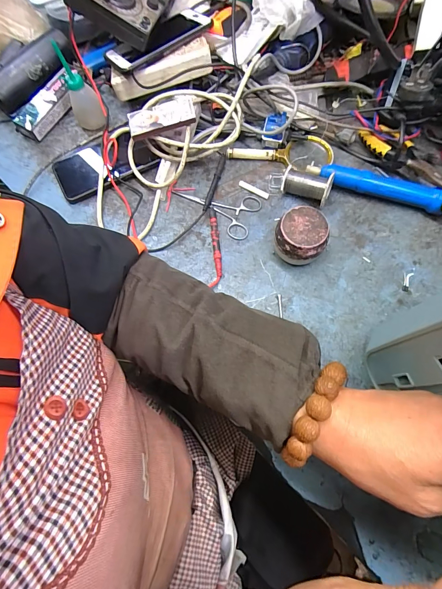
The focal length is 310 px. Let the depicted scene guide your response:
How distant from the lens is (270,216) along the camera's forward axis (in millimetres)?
437

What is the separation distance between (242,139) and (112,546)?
502mm

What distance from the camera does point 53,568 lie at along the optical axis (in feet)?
0.588

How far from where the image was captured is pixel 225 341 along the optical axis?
0.269 meters

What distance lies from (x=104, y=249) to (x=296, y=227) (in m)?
0.213

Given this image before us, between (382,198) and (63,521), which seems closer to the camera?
(63,521)

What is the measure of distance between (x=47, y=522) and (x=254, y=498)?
14.65 inches

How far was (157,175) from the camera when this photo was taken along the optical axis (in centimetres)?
45.5

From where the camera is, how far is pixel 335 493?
0.323 metres

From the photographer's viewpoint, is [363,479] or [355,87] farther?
[355,87]

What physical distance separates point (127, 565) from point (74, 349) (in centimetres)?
16.6

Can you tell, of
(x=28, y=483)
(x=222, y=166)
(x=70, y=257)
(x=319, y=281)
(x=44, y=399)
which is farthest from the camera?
(x=222, y=166)

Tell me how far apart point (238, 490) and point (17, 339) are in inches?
16.54

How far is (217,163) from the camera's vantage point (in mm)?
469

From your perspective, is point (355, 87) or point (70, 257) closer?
point (70, 257)

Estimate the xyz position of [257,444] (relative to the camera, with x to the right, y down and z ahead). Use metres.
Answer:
(0.039, 0.163, 0.341)

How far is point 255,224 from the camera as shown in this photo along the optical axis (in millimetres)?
434

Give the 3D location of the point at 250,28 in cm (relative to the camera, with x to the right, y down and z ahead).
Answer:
(4.6, -41.5, 49.1)

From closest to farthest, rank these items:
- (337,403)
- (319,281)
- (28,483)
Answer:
(28,483)
(337,403)
(319,281)

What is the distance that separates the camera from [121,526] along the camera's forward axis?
23.2 centimetres

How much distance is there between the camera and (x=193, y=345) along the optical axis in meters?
0.271

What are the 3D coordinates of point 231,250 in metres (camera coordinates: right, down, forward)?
(0.014, -0.059, 0.422)

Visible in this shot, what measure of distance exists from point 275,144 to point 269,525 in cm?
55.9
